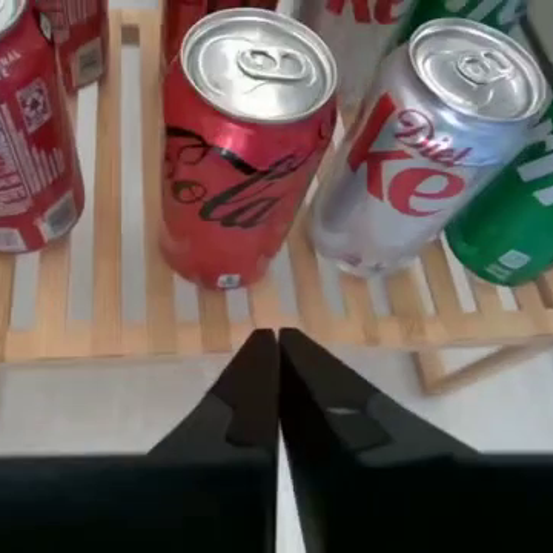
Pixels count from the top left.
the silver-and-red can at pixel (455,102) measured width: 6.0 centimetres.
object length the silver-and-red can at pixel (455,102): 12.7 centimetres.
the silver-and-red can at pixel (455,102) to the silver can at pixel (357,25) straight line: 12.3 centimetres.
